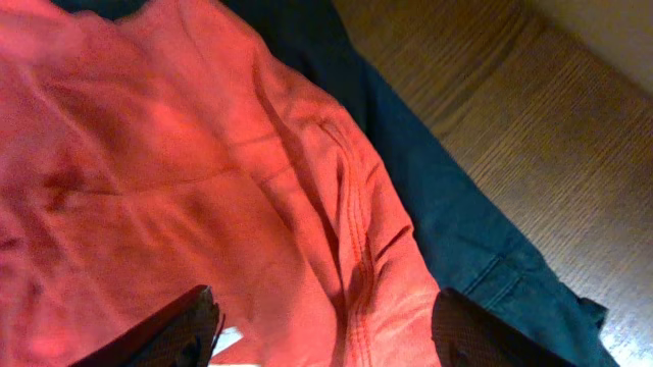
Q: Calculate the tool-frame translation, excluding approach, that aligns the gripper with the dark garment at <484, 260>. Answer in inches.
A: right by 3.3 in, down by 1.5 in
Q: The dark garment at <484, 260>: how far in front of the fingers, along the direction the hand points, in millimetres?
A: 69 mm
